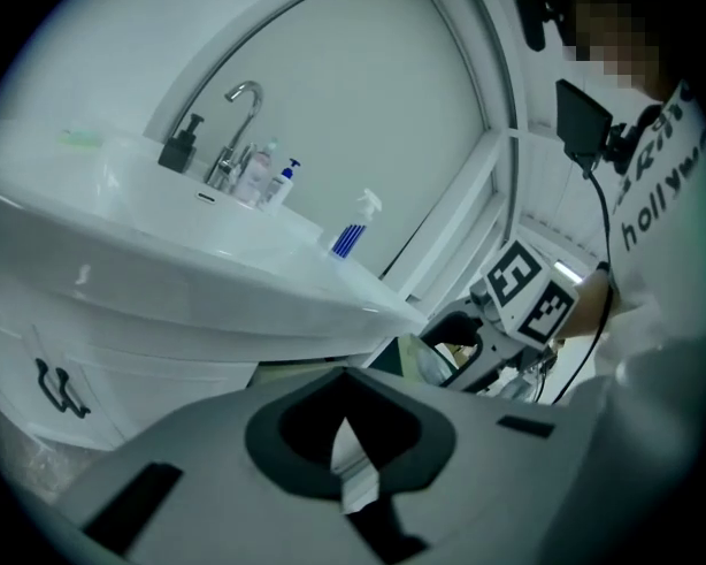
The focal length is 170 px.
At what distance from the camera does the point at (302, 218) appear? Reply in plain English.

The camera sees the point at (302, 218) at a depth of 58.3 centimeters.

Which has the larger depth value, the point at (443, 208) or the point at (275, 250)? Reply in plain English.

When the point at (443, 208) and the point at (275, 250) are compared by camera distance, the farther is the point at (443, 208).

Pick the nearer of the point at (451, 197) and the point at (196, 379). Reply in plain English.

Comparing the point at (451, 197) and the point at (196, 379), the smaller distance from the camera belongs to the point at (196, 379).

Which of these two is further from the camera: the point at (419, 239), the point at (481, 351)? Reply in plain English.

Ranking the point at (419, 239) and the point at (481, 351) by depth, the farther comes out as the point at (419, 239).

distance the point at (302, 218) and the point at (481, 351)
Reply in plain English.

The vector from the point at (302, 218) to the point at (481, 351) has a length of 61.1 centimeters.

The point at (443, 208) and the point at (196, 379): distance? Reply in plain English.

The distance of the point at (443, 208) from the point at (196, 379) is about 163.3 centimeters.

